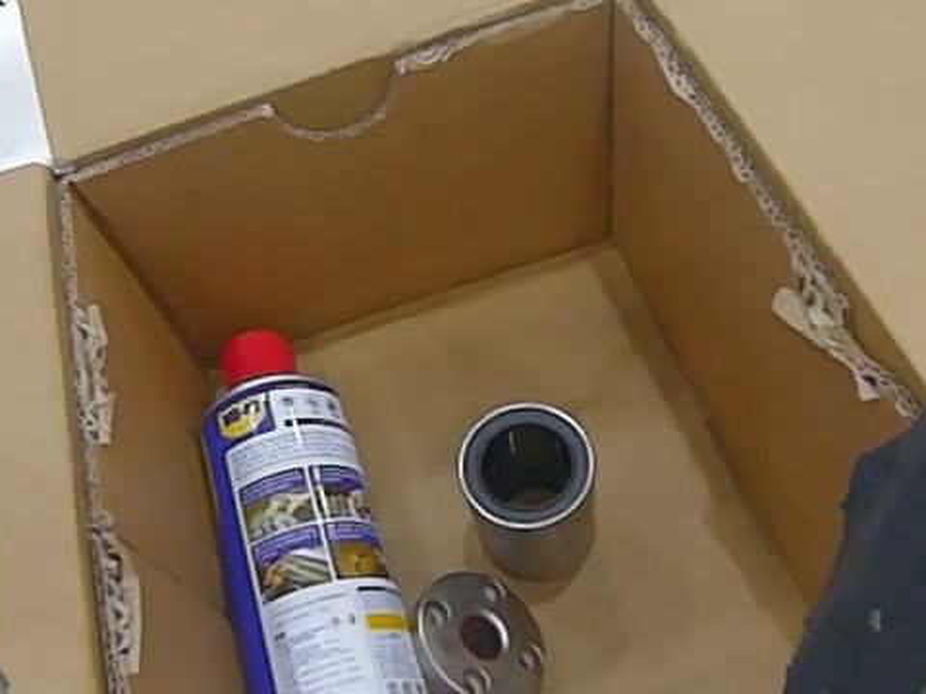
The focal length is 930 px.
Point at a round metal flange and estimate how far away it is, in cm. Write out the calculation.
Pixel: (477, 637)
Opposite edges: (421, 664), (539, 630)
Size in the image = sqrt((539 - 421)^2 + (664 - 630)^2) = 123 px
Actual size: about 5.0 cm
Depth = focal length * actual size / size in the image = 930 * 5.0 / 123 = 37.8 cm
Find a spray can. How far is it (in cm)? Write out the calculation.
Pixel: (332, 666)
Opposite edges: (226, 586), (381, 543)
Size in the image = sqrt((381 - 226)^2 + (586 - 543)^2) = 161 px
Actual size: about 6.1 cm
Depth = focal length * actual size / size in the image = 930 * 6.1 / 161 = 35.2 cm
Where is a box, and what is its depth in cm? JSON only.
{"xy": [357, 85], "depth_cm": 35.5}
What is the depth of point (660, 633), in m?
0.37
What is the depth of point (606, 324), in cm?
44.6
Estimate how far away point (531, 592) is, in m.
0.39
